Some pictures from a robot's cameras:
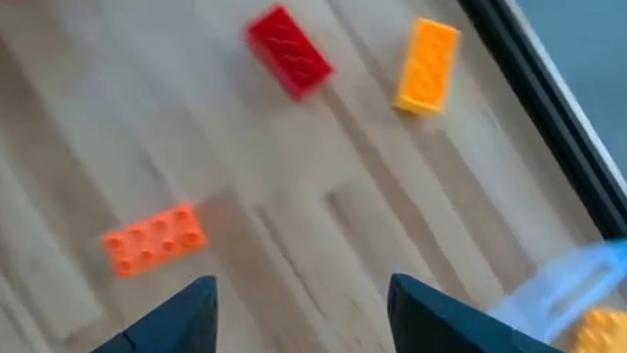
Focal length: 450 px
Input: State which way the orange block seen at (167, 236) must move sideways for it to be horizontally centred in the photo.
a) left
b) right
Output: b
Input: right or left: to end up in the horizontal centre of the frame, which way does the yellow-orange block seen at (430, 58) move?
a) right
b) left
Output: b
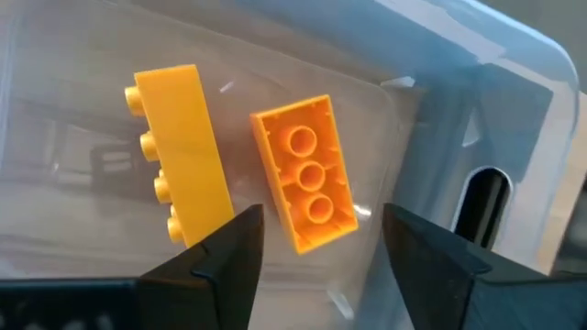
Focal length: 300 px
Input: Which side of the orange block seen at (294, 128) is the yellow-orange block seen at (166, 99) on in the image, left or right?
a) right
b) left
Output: b
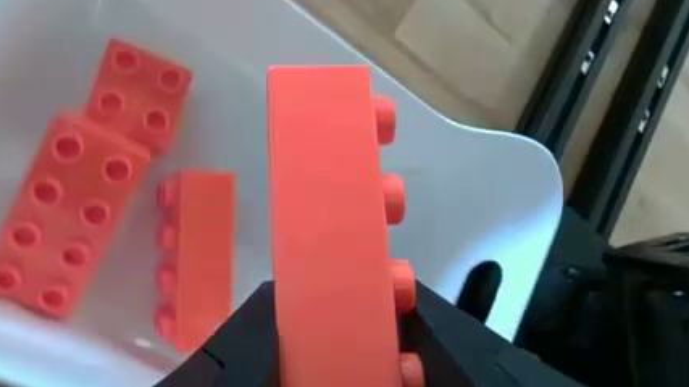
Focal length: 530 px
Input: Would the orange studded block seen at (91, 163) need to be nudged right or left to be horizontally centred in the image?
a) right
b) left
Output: a
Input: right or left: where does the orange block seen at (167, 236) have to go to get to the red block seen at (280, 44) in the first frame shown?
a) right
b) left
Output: a
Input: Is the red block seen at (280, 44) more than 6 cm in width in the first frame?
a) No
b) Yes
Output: a
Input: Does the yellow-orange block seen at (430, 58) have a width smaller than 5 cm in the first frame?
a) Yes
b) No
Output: a
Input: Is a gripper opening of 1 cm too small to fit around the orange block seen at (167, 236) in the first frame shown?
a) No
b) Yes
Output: b
